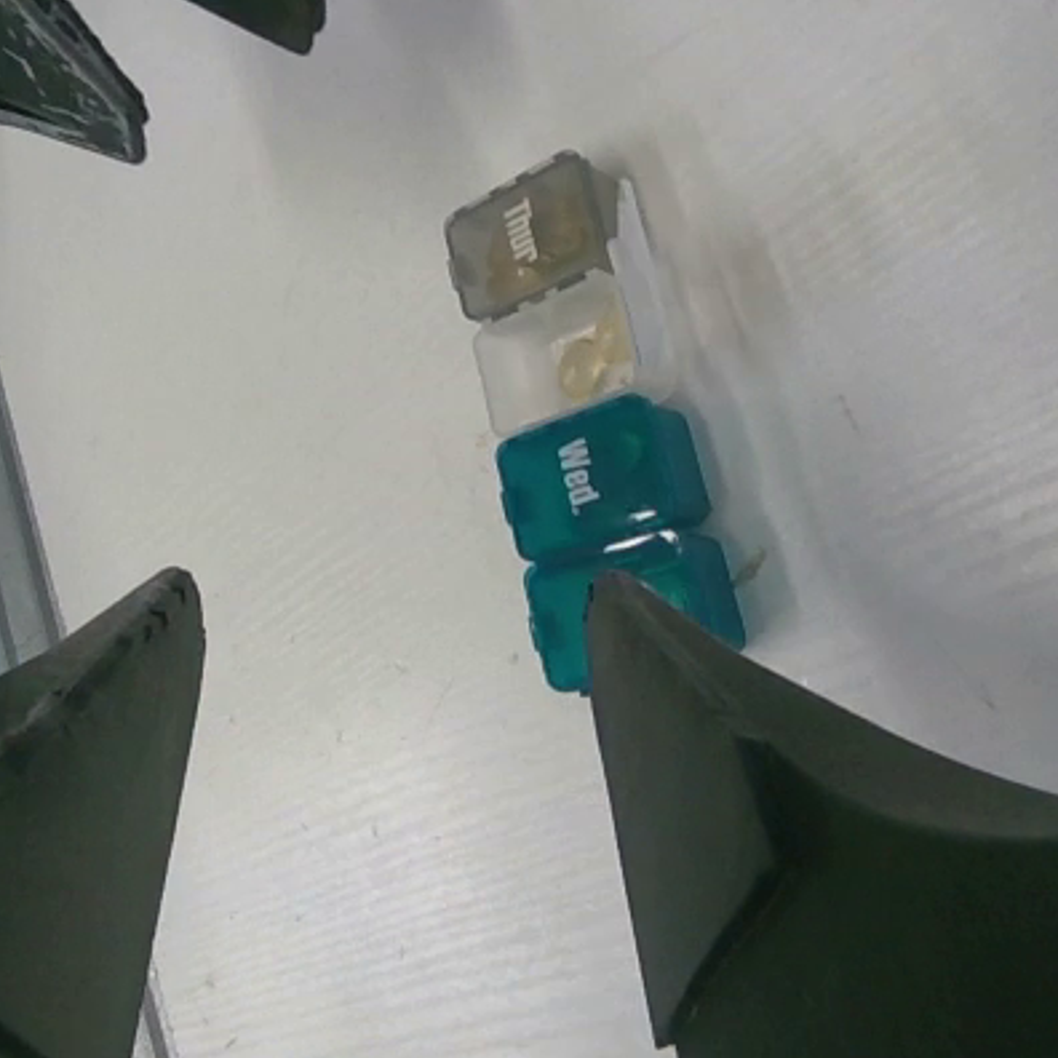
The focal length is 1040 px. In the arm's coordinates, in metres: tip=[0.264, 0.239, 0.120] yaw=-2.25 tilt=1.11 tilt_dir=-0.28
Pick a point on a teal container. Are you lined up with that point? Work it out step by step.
Teal container: at (682, 567)
Where the gripper would land, going straight down: (689, 582)
Gap right in the image ≈ 0.007 m
Gap up in the image ≈ 0.003 m
Image right, in the arm's axes = (cos(yaw), sin(yaw)) = (cos(-2.25), sin(-2.25)) = (-0.628, -0.778)
Image up, in the arm's axes = (-sin(yaw), cos(yaw)) = (0.778, -0.628)
Move = gap right × image right + gap up × image up = 0.007 × (-0.628, -0.778) + 0.003 × (0.778, -0.628) = (-0.002, -0.007) m
Goal = tip + move = (0.264, 0.239) + (-0.002, -0.007) = (0.262, 0.232) m
Length of the move = √((-0.002)² + (-0.007)²) = 0.007 m
Lined up (within 0.02 m)? 0.007 < 0.02, so yes
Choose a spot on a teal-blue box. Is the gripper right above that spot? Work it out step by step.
Teal-blue box: at (599, 476)
Where the gripper would land, going straight down: (689, 582)
Gap right in the image ≈ -0.010 m
Gap up in the image ≈ 0.022 m
Image right, in the arm's axes = (cos(yaw), sin(yaw)) = (cos(-2.25), sin(-2.25)) = (-0.628, -0.778)
Image up, in the arm's axes = (-sin(yaw), cos(yaw)) = (0.778, -0.628)
Move = gap right × image right + gap up × image up = -0.010 × (-0.628, -0.778) + 0.022 × (0.778, -0.628) = (0.023, -0.006) m
Goal = tip + move = (0.264, 0.239) + (0.023, -0.006) = (0.287, 0.233) m
Length of the move = √(0.023² + (-0.006)²) = 0.024 m
Lined up (within 0.02 m)? 0.024 ≥ 0.02, so no
